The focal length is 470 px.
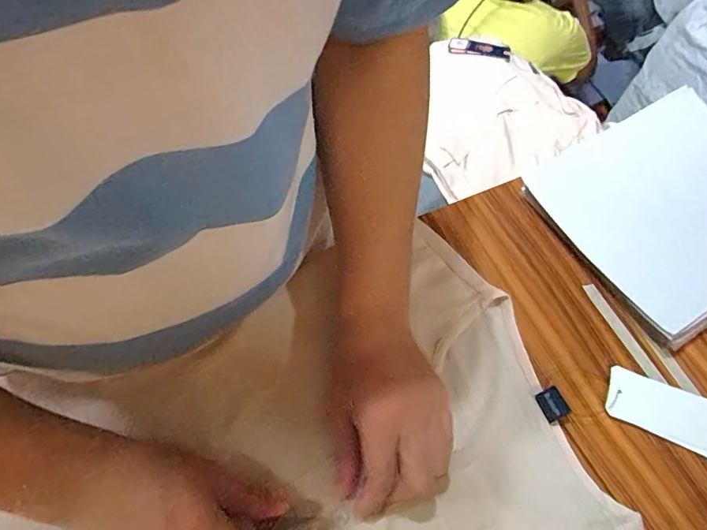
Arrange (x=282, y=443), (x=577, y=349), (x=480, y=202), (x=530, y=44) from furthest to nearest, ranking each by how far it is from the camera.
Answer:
(x=530, y=44) → (x=480, y=202) → (x=577, y=349) → (x=282, y=443)

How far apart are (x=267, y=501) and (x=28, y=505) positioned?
146 millimetres

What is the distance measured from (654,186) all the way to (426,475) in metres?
0.54

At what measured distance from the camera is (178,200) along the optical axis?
0.24 metres

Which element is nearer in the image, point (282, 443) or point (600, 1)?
point (282, 443)

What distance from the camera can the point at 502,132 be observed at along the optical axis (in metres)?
0.84

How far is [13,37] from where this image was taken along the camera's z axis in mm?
150

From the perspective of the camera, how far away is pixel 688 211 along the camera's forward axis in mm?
597

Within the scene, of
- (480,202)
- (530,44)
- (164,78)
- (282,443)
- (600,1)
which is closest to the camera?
(164,78)

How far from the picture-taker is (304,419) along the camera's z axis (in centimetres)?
39.4

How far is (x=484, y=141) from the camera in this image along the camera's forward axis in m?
0.84

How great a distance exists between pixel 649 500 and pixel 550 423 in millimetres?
91

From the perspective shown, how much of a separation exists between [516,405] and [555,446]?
0.04 m

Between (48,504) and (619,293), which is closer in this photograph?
(48,504)

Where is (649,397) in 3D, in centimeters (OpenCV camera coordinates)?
(25.7, 11.5, 40.2)

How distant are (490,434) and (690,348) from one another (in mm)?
207

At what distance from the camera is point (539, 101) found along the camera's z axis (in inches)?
33.51

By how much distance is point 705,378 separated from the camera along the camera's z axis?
1.356ft

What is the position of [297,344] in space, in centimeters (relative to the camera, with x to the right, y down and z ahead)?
(-5.0, 7.0, 42.1)

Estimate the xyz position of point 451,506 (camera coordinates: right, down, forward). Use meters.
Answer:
(0.077, 0.188, 0.367)

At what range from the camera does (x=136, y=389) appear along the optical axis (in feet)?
1.33

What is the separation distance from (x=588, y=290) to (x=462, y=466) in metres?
0.21

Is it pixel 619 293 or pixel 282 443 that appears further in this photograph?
pixel 619 293
